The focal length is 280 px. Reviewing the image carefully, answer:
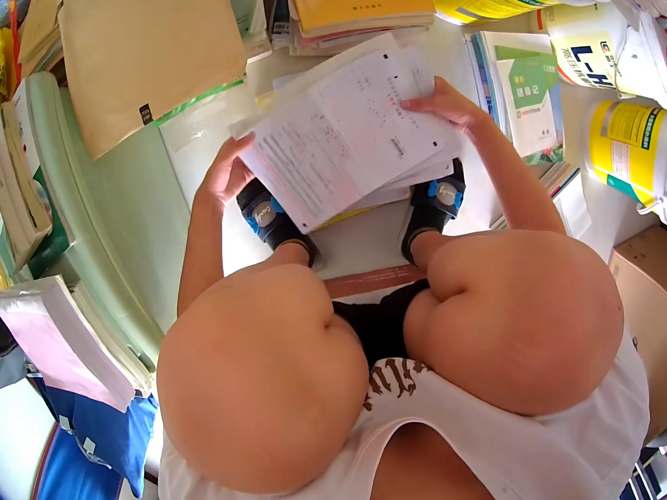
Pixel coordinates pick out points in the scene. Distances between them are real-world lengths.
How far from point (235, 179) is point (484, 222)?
1.948ft

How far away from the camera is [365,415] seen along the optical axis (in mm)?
240

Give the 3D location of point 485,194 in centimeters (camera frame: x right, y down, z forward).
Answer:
(38.4, -13.8, 62.8)

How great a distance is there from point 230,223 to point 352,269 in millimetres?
356

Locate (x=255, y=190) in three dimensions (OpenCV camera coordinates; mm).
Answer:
(-152, -115, 526)

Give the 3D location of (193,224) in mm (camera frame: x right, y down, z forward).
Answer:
(-229, -39, 418)

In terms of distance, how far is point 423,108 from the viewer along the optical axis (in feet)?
1.339

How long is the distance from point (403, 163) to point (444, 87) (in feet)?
0.494

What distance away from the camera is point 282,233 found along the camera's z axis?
1.853 feet

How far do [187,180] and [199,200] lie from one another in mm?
194

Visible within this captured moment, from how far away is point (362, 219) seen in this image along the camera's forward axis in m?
0.612

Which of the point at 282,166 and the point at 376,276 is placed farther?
the point at 376,276

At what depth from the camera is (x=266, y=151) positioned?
0.435 m

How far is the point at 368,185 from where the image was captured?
47.6cm

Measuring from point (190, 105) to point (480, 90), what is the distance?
1.797ft

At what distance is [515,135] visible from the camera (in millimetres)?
457

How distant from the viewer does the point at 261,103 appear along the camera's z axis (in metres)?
0.488

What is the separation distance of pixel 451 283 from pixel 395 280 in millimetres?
394

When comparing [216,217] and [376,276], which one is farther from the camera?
[376,276]

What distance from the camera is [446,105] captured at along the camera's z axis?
0.388 meters
